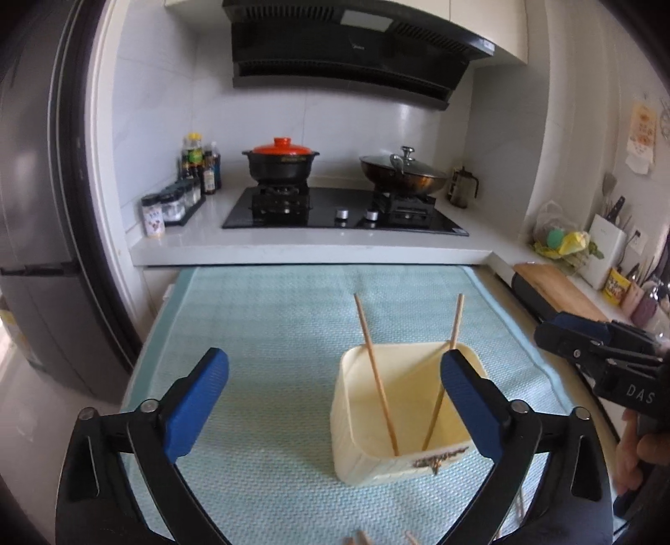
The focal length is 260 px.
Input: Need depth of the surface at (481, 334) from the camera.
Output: 0.464 m.
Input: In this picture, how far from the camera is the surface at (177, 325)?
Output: 0.412 m.
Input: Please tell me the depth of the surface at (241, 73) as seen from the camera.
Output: 0.686 m.
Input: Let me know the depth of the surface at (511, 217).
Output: 0.806 m.
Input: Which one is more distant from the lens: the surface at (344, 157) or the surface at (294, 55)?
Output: The surface at (344, 157).
